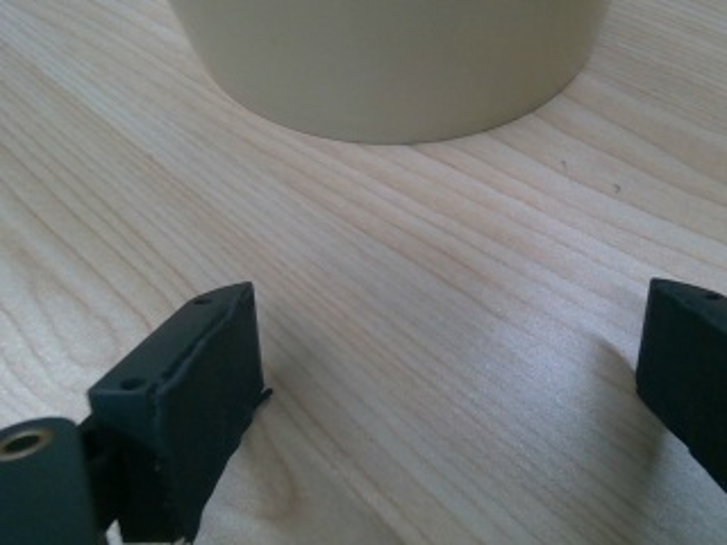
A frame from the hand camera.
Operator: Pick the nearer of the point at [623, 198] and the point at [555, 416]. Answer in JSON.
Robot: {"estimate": "point at [555, 416]"}
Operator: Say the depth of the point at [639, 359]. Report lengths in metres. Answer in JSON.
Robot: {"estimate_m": 0.092}
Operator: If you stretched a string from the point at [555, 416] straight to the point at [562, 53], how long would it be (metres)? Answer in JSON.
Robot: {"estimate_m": 0.091}
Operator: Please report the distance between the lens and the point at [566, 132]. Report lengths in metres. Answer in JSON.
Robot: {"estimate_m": 0.131}
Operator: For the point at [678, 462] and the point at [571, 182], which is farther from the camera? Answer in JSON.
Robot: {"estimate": "point at [571, 182]"}
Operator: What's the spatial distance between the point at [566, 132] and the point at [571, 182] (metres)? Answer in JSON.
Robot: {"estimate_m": 0.017}
